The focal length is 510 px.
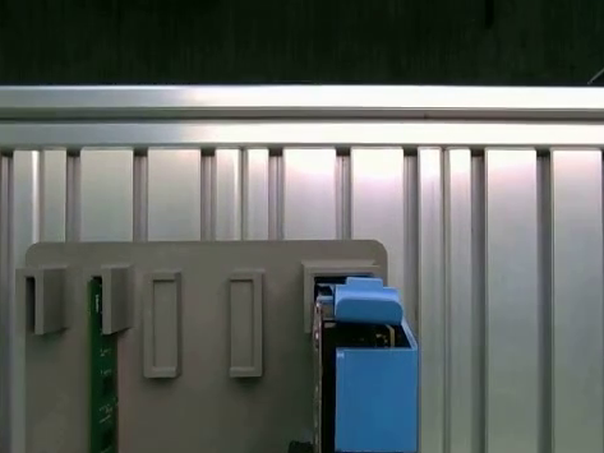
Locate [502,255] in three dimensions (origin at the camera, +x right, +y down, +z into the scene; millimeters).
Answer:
(119, 17, 293)

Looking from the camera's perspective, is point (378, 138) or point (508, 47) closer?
point (378, 138)

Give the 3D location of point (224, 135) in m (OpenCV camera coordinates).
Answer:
(-0.045, -0.052, 0.298)

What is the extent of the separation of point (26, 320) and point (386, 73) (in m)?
0.996

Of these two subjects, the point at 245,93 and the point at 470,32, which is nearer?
the point at 245,93

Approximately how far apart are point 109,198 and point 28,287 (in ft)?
0.213

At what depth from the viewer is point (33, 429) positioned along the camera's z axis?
11.26 inches

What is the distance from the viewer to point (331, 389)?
13.0 centimetres

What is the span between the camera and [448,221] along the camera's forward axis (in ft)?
0.969

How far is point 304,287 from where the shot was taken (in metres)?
0.275

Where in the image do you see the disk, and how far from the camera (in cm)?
(373, 384), 12.2 cm

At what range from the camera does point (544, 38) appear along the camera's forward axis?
1129mm

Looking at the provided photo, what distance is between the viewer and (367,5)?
113.4cm

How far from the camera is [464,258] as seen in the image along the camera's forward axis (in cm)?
29.4

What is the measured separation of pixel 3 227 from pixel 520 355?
1.026 ft

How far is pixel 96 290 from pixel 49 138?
97 mm

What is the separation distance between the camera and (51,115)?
302 mm
